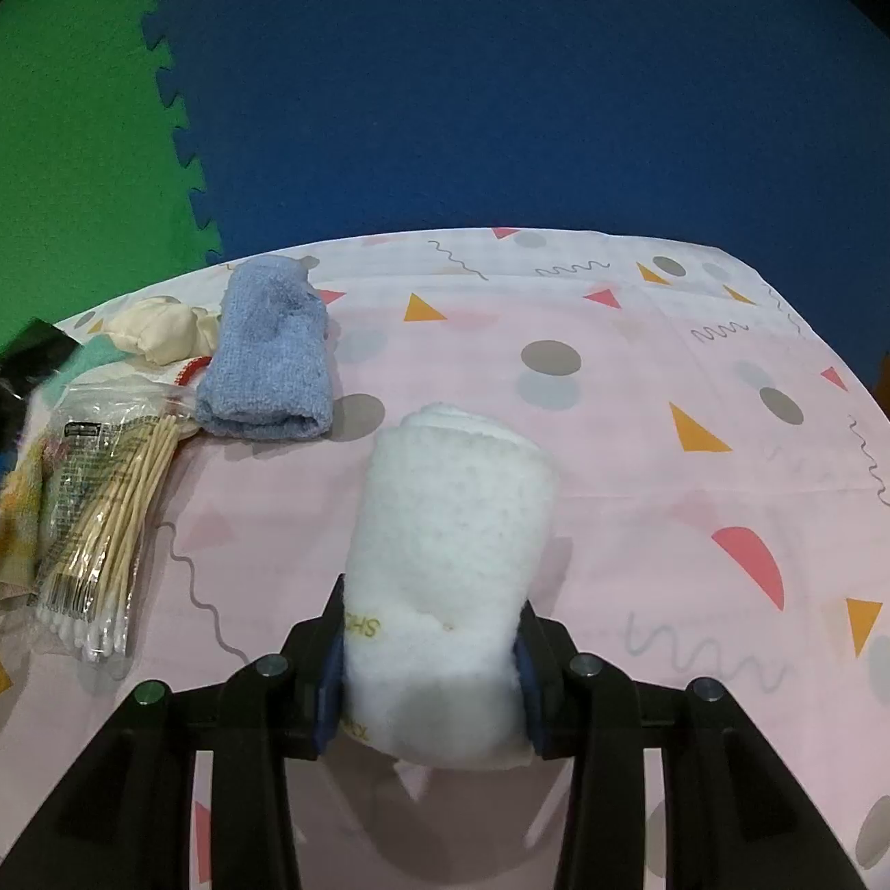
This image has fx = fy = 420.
The rolled white towel seen at (453, 548) less wide than 2.2 inches? (Y/N)
Y
distance from camera to the pink patterned tablecloth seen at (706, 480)? Measure in inches. No need to be exact.
~6 inches
How much distance separates the camera from the rolled white towel seen at (453, 548)? Measure in inches. No need to be exact.
~3 inches
Between the pink patterned tablecloth and the rolled blue towel seen at (268, 357), how far is it? Measure in inches. No need to be exact.
~7 inches
